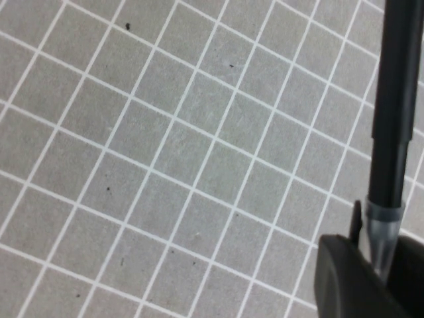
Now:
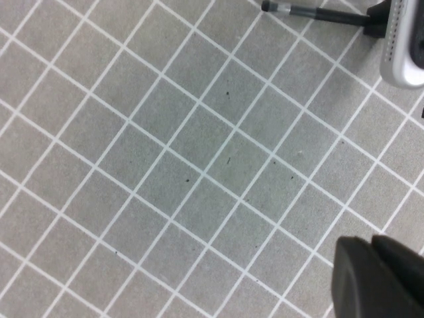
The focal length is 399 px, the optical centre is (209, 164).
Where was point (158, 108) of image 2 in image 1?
[30, 221]
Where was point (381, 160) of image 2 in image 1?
[276, 224]
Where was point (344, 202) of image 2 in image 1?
[251, 275]
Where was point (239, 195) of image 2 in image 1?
[140, 298]
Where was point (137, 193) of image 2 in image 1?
out of view
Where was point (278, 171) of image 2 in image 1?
[178, 259]
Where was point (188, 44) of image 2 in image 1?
[54, 144]
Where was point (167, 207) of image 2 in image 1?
out of view
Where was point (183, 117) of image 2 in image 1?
[62, 225]
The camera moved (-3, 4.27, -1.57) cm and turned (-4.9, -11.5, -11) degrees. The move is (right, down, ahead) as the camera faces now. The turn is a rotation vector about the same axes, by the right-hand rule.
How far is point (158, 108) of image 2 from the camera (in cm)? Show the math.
Match in image 1: (30, 221)
Lens distortion: small
Without the rotation = (30, 221) rotated by (4.9, 11.5, 11) degrees = (116, 159)
Parallax in y = 159 - 108 = 51 px
Pixels from centre = 159 - 164 = -5 px
Depth = (focal length · move down - pixels from centre · move ahead) / parallax = (399 · 4.27 - (-5) · (-1.57)) / 51 = (1703.73 - 7.85) / 51 = 1695.88 / 51 = 33.3 cm
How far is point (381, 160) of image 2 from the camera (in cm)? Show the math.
Match in image 1: (276, 224)
Lens distortion: small
Without the rotation = (276, 224) rotated by (4.9, 11.5, 11) degrees = (350, 212)
Parallax in y = 212 - 160 = 52 px
Pixels from centre = 212 - 164 = 48 px
Depth = (focal length · move down - pixels from centre · move ahead) / parallax = (399 · 4.27 - 48 · (-1.57)) / 52 = (1703.73 - (-75.36)) / 52 = 1779.09 / 52 = 34.2 cm
